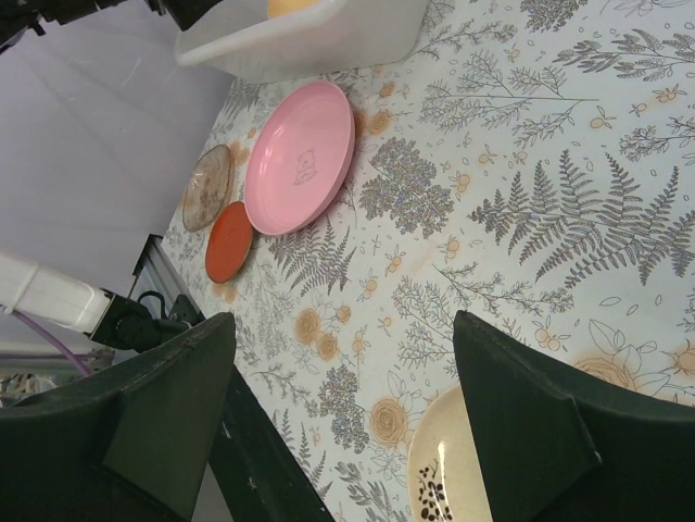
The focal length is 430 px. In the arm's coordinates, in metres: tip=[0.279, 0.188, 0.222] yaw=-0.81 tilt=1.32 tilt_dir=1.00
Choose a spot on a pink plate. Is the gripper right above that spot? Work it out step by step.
Pink plate: at (302, 151)
Going straight down, the gripper lands at: (551, 371)
Gap right in the picture ≈ -0.260 m
Gap up in the picture ≈ 0.294 m
Picture right, in the arm's axes = (cos(yaw), sin(yaw)) = (cos(-0.81), sin(-0.81)) = (0.689, -0.724)
Picture up, in the arm's axes = (-sin(yaw), cos(yaw)) = (0.724, 0.689)
Move = gap right * picture right + gap up * picture up = -0.260 * (0.689, -0.724) + 0.294 * (0.724, 0.689) = (0.034, 0.391) m
Goal = tip + move = (0.279, 0.188) + (0.034, 0.391) = (0.313, 0.579) m
Length of the move = sqrt(0.034^2 + 0.391^2) = 0.392 m
Lined up (within 0.02 m)? 0.392 >= 0.02, so no
